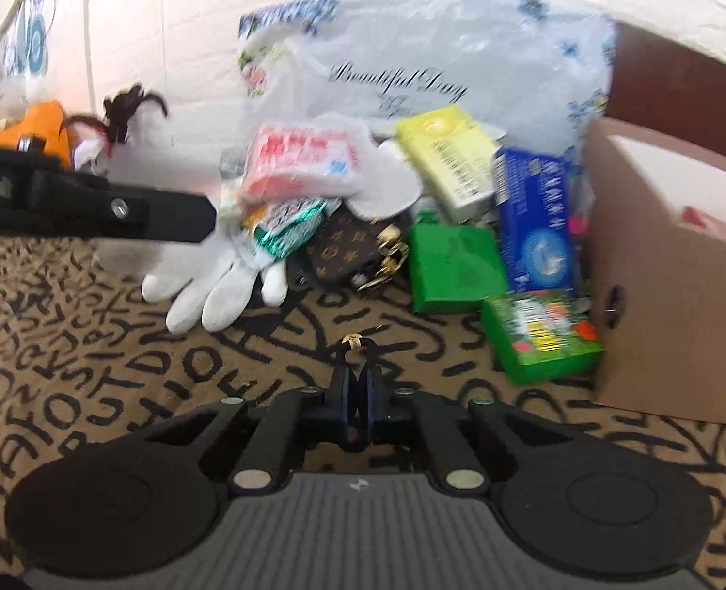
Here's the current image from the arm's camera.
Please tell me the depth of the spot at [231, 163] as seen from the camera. About 293 mm.
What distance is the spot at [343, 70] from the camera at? About 380 mm.
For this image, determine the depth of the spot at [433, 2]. About 289 mm.
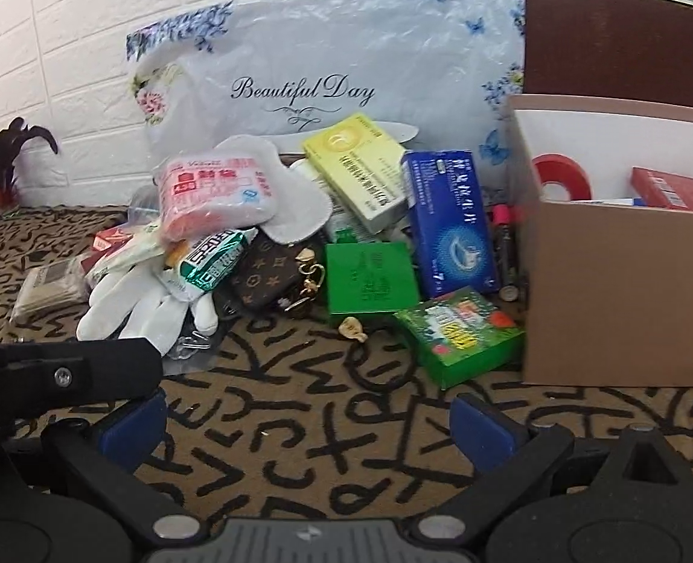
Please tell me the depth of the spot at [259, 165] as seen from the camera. About 389 mm.
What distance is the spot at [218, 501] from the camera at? About 194 mm.
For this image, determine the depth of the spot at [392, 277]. About 308 mm.
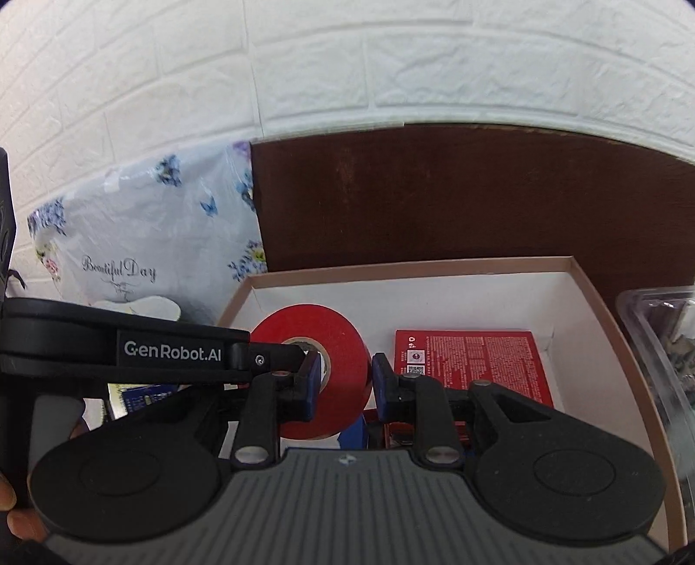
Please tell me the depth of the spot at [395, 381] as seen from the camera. About 102 mm.
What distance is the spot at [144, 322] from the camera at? About 74 mm.
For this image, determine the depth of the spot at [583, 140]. About 187 mm.
